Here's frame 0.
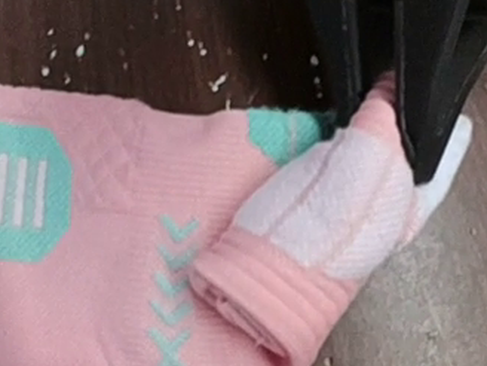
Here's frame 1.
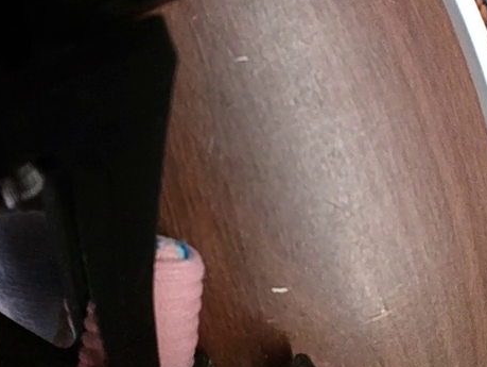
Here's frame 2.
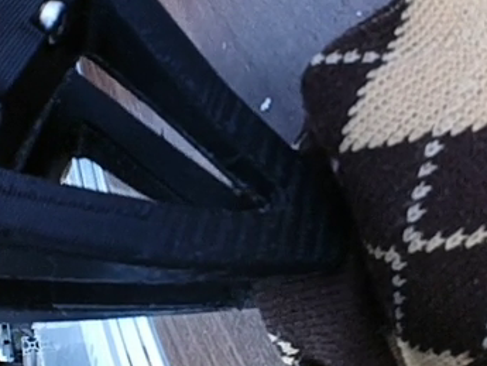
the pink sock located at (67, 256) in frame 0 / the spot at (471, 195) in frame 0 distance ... 143 mm.
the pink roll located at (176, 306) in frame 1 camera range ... 75 mm.
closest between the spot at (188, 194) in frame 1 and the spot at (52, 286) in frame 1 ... The spot at (52, 286) in frame 1.
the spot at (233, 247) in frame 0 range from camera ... 140 mm.
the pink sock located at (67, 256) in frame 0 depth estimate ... 158 mm.
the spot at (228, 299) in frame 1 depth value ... 98 mm.
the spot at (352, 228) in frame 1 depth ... 100 mm.
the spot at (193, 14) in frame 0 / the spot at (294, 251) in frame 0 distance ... 100 mm.
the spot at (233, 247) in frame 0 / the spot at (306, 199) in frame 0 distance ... 24 mm.
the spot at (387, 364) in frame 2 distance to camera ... 77 mm.
